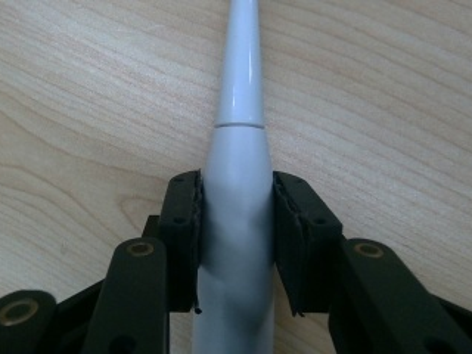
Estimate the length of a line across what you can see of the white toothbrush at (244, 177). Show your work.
Actual size ≈ 1.9 cm
Endpoints: (203, 175), (272, 179)
Size in pixels = sqrt((272 - 203)^2 + (179 - 175)^2) = 69 px
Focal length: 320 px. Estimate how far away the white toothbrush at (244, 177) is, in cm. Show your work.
Depth = focal length * actual size / size in pixels = 320 * 1.9 / 69 = 8.8 cm
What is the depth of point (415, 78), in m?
0.11
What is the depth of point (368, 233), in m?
0.11
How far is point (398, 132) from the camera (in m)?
0.11
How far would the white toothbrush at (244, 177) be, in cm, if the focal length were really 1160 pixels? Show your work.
Depth = focal length * actual size / size in pixels = 1160 * 1.9 / 69 = 31.9 cm
